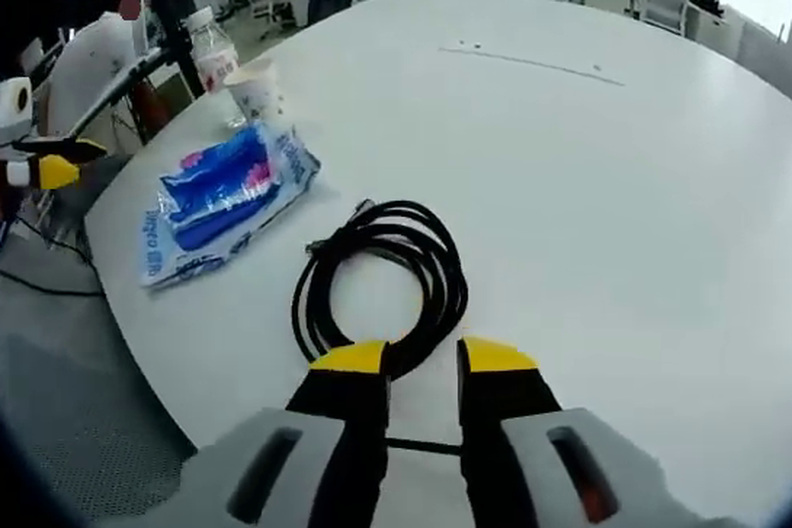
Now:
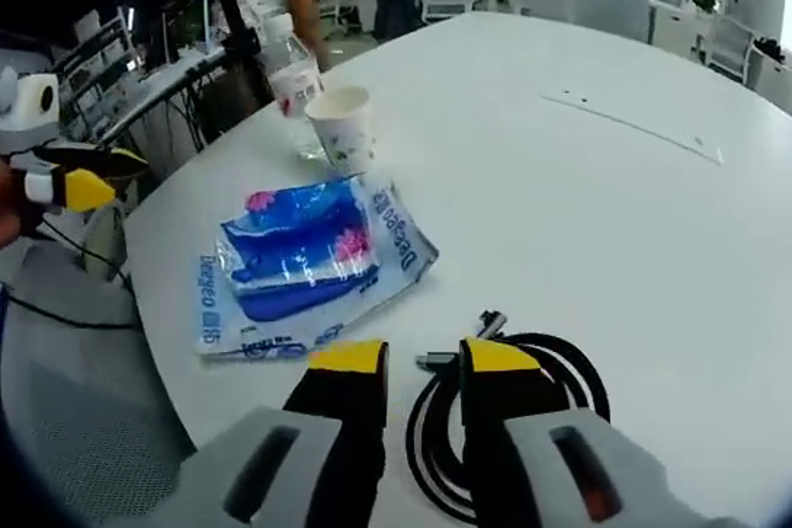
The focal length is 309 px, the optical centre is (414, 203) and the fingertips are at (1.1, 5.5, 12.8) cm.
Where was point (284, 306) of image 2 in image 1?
[208, 232]
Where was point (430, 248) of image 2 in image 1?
[314, 161]
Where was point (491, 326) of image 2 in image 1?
[360, 210]
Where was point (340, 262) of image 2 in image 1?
[250, 188]
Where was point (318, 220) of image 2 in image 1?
[232, 158]
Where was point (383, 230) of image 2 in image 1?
[283, 160]
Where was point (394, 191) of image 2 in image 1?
[295, 131]
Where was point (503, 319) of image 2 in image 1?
[370, 202]
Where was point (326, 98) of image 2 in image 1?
[240, 70]
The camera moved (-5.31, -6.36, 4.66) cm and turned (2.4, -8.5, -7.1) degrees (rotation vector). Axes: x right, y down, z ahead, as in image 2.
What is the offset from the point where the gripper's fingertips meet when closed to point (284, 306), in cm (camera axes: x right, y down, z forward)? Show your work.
Match in image 1: (208, 232)
Lens distortion: too large to triangulate
Depth by eye ≈ 21.1 cm
Right of the camera ≈ -9.9 cm
Down from the camera ≈ 7.9 cm
Offset = (right, down, depth) - fingertips = (-9.9, 7.9, 21.1) - (1.1, 5.5, 12.8) = (-11.0, 2.4, 8.3) cm
Between the fingers? no
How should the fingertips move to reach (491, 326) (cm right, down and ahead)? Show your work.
Match in image 1: (360, 210)
Lens distortion: too large to triangulate
Depth by eye ≈ 17.6 cm
Right of the camera ≈ 4.8 cm
Down from the camera ≈ 7.6 cm
Offset = (right, down, depth) - fingertips = (4.8, 7.6, 17.6) - (1.1, 5.5, 12.8) = (3.7, 2.1, 4.8) cm
Between the fingers? no
